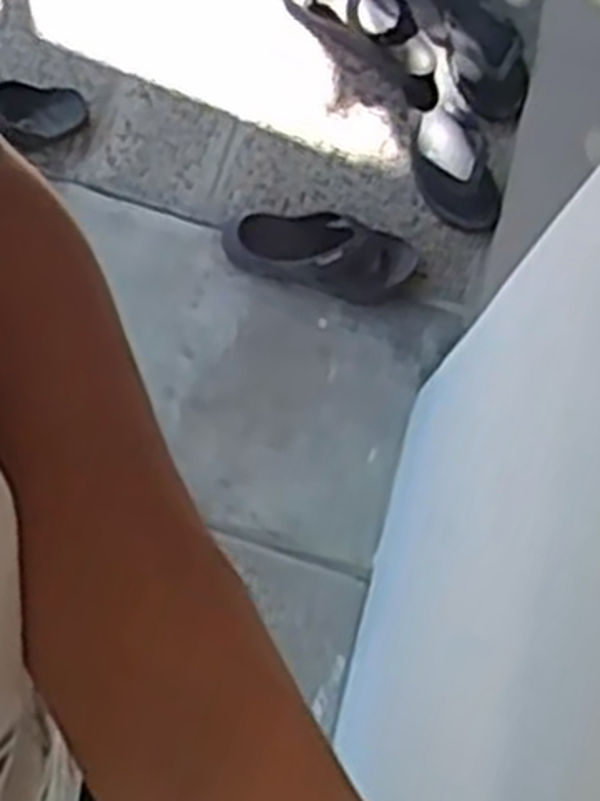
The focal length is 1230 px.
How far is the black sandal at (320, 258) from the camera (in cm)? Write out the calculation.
Endpoints: (228, 224), (412, 278)
True size ≈ 26.5 cm
Size in pixels = √((412 - 228)² + (278 - 224)²) = 192 px
Distance = focal length · true size / size in pixels = 1230 · 26.5 / 192 = 169.8 cm
